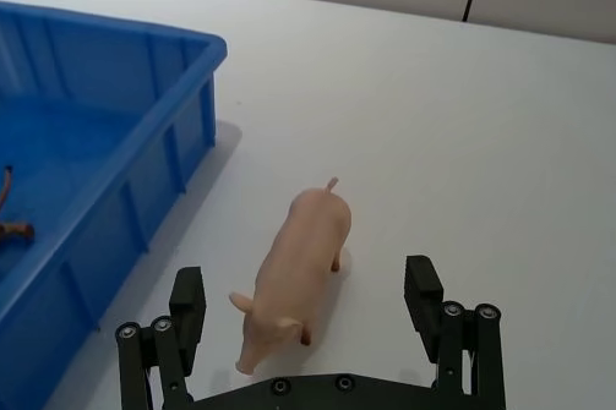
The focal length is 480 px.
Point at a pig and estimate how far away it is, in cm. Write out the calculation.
Pixel: (295, 268)
Edges: (247, 374), (325, 185)
Apparent span = sqrt((325 - 247)^2 + (374 - 185)^2) = 204 px
Real span ≈ 9.0 cm
Depth = focal length * real span / apparent span = 480 * 9.0 / 204 = 21.2 cm
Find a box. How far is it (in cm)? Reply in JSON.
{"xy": [173, 153], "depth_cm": 26.3}
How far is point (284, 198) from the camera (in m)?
0.29
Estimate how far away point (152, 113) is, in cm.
23.6
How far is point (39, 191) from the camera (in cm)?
28.4
